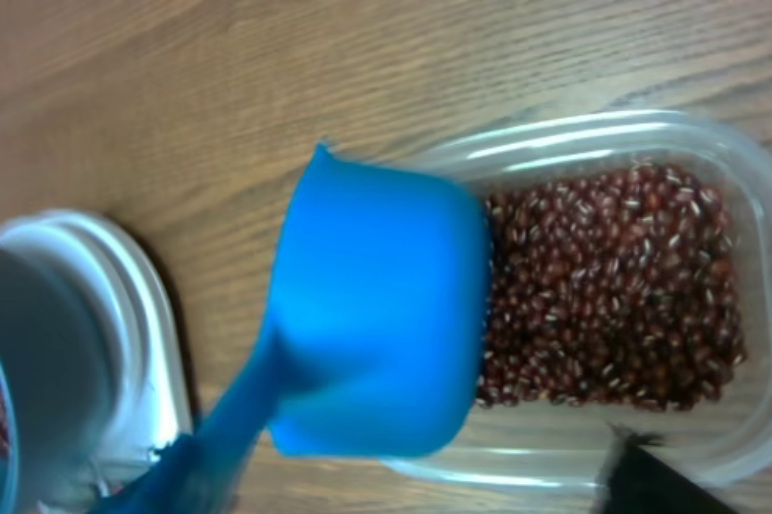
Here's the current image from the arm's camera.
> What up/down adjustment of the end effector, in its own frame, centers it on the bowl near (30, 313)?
0.045 meters down
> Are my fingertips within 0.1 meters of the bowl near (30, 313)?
No
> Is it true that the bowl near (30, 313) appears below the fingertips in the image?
No
